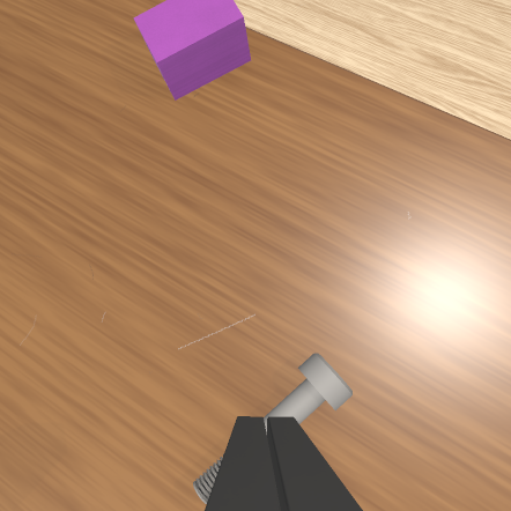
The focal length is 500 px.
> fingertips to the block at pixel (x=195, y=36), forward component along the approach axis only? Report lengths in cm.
14.1 cm in the pointing direction.
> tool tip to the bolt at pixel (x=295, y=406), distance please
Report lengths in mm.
Roughly 102 mm.
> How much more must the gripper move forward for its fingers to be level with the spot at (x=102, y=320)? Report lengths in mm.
136 mm.
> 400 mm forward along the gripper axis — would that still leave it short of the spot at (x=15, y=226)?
No
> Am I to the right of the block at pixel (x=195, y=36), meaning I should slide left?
Yes
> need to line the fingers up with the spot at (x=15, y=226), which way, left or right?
The spot at (x=15, y=226)? left.
